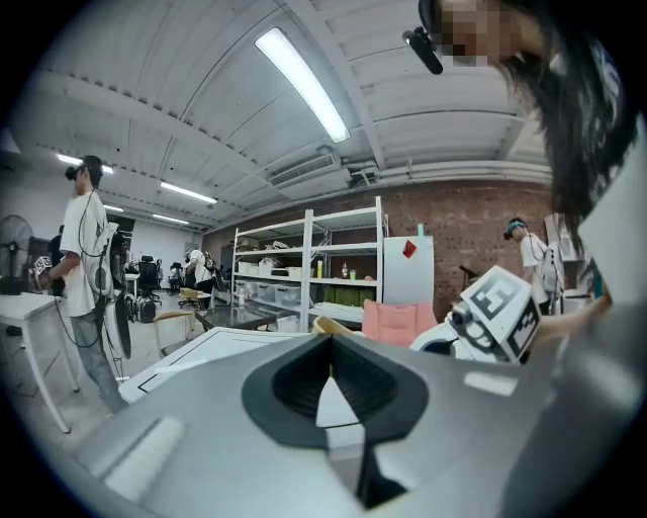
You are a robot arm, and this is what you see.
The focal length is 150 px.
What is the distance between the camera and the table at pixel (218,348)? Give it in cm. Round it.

48 centimetres

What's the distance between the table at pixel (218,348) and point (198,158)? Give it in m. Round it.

3.10 metres

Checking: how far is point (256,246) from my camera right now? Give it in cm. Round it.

359 centimetres

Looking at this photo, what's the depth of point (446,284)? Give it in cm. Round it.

178 centimetres

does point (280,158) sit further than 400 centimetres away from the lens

no

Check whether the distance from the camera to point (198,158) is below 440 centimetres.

yes

